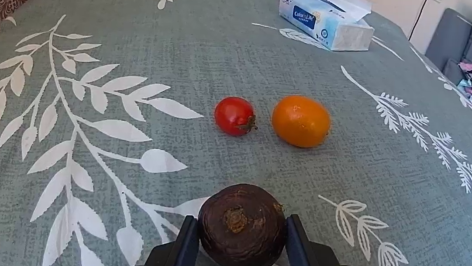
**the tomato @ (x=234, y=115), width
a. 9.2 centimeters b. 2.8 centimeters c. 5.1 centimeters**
b. 2.8 centimeters

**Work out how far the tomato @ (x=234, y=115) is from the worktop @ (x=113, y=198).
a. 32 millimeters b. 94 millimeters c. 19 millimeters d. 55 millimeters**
b. 94 millimeters

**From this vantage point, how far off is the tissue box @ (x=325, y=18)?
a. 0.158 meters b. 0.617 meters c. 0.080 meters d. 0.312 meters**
d. 0.312 meters

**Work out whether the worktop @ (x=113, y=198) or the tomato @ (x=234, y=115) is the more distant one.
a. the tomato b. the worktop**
a. the tomato

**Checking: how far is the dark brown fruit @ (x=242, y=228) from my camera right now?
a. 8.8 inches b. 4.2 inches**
b. 4.2 inches

